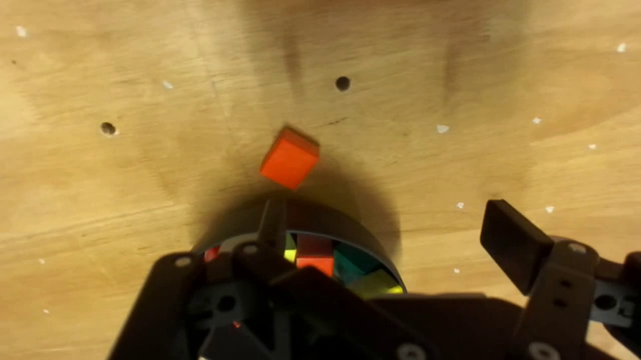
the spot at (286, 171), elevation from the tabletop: 2cm
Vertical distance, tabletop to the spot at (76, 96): 0cm
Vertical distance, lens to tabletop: 23cm
